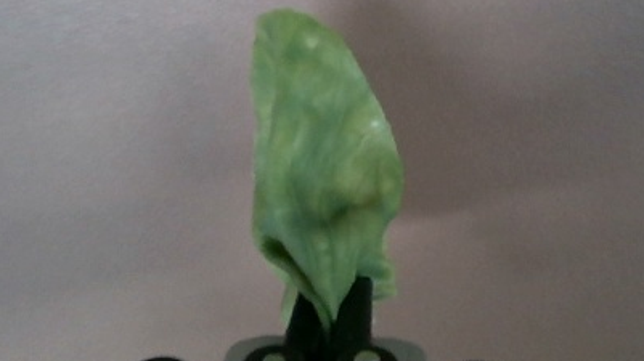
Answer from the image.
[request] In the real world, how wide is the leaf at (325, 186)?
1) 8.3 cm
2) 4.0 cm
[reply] 2
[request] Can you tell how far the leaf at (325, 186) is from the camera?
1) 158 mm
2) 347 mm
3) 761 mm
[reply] 1
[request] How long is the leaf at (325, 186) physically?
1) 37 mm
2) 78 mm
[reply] 2
